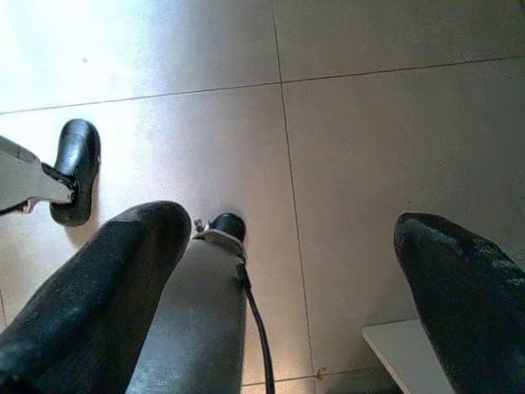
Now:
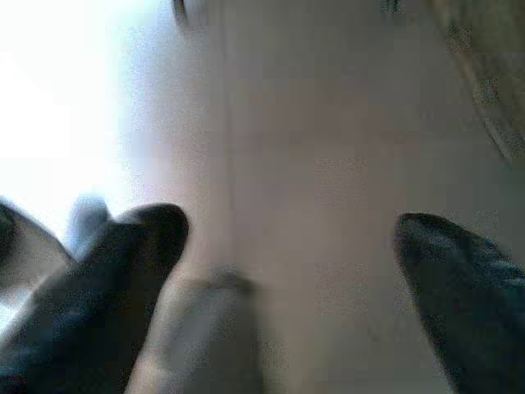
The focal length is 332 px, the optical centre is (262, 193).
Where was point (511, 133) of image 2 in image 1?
out of view
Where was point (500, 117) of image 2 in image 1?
out of view
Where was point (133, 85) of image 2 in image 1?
[184, 34]
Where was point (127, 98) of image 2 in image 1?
[179, 48]
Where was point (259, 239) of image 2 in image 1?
[327, 180]
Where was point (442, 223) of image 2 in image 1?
on the gripper
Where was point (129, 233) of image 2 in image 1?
on the gripper
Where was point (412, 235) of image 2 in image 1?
on the gripper
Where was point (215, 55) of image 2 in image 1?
out of view
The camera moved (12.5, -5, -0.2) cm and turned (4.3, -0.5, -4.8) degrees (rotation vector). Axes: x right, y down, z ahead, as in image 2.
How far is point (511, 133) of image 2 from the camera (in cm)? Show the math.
In image 1: out of view, so can't triangulate
Depth ≈ 59.8 cm
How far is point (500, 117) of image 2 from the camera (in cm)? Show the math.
In image 1: out of view, so can't triangulate
Depth ≈ 59.8 cm
